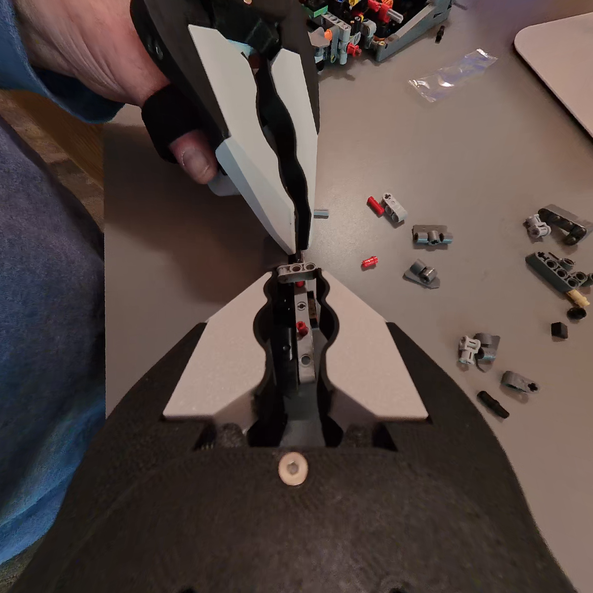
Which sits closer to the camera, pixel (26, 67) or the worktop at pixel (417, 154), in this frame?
Pixel (26, 67).
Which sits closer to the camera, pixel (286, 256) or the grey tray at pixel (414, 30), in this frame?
Pixel (286, 256).
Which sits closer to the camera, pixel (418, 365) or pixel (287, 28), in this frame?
Pixel (418, 365).
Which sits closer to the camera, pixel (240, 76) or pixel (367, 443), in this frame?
Pixel (367, 443).
